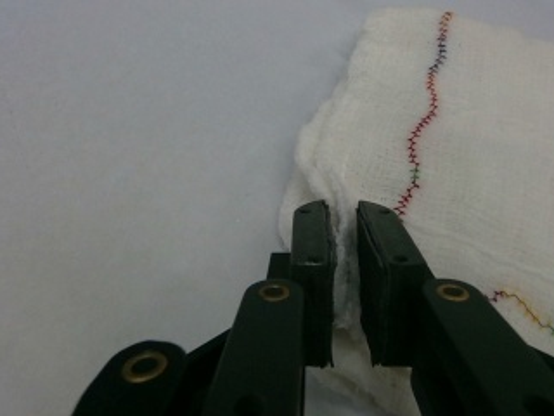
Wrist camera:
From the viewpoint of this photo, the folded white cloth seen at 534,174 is 117 mm away.
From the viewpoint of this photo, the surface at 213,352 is 66 mm away.
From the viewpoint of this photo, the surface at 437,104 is 135 mm away.
